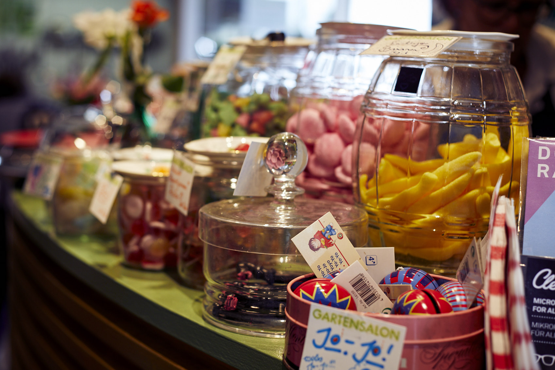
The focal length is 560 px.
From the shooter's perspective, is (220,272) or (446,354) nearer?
(446,354)

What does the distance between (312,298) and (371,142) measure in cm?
36

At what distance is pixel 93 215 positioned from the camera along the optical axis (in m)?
1.43

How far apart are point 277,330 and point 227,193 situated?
0.32 metres

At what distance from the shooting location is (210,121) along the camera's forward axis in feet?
4.40

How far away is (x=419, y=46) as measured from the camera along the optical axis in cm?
86

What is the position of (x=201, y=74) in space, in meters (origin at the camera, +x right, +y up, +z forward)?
(-0.23, 0.34, 1.72)

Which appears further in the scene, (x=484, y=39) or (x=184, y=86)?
(x=184, y=86)

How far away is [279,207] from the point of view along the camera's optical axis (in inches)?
34.5

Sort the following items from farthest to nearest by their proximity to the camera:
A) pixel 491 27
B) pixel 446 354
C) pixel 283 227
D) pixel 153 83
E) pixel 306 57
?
pixel 153 83 → pixel 491 27 → pixel 306 57 → pixel 283 227 → pixel 446 354

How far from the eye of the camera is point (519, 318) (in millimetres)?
565

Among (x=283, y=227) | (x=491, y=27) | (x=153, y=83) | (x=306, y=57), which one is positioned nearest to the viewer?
(x=283, y=227)

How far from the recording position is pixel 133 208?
1164 millimetres

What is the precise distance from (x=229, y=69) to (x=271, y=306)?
654mm

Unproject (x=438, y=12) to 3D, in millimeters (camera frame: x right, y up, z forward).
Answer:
(815, 872, 2845)

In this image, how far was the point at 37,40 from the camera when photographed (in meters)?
6.24

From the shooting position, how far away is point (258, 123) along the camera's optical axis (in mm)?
1252

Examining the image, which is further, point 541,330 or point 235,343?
point 235,343

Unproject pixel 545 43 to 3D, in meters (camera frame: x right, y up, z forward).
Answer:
(1.07, 0.56, 2.26)

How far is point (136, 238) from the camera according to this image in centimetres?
117

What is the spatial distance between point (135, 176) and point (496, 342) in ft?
2.58

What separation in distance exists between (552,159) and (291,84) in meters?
0.68

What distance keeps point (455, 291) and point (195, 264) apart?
0.51 m
